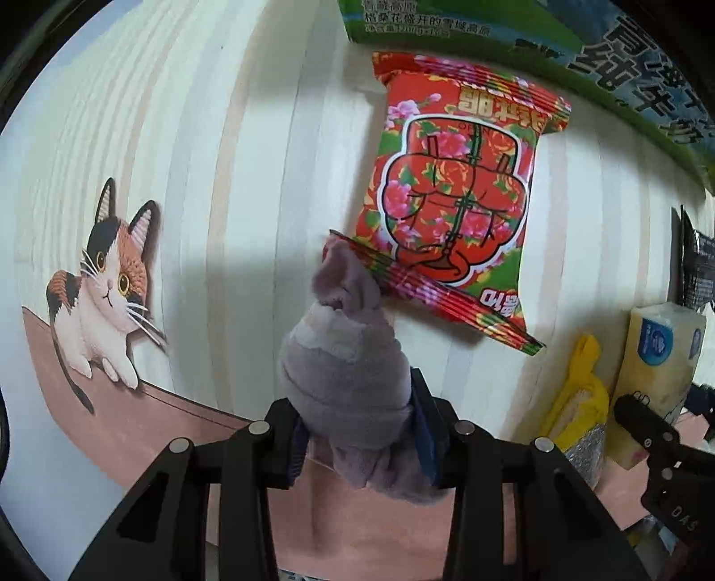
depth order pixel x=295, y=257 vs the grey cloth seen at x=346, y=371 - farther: Pixel x=295, y=257
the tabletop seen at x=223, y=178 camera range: 11.7 centimetres
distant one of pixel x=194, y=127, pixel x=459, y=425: Pixel x=194, y=127
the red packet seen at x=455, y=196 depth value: 10.2 centimetres
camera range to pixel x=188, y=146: 11.4 centimetres
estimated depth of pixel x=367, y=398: 8.3 centimetres
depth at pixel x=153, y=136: 11.3 centimetres
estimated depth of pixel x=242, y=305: 13.0 centimetres
